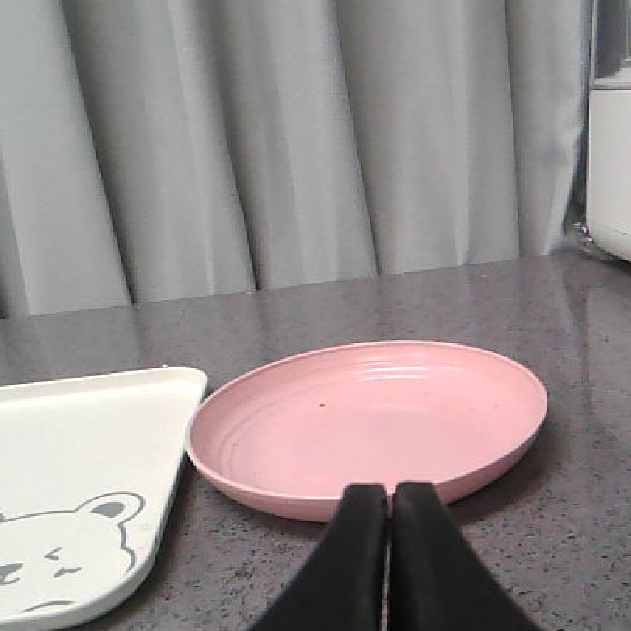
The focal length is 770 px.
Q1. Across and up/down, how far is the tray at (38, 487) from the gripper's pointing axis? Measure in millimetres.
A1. Move 190 millimetres left and 151 millimetres down.

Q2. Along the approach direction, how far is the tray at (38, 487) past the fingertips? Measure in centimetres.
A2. 27 centimetres forward.

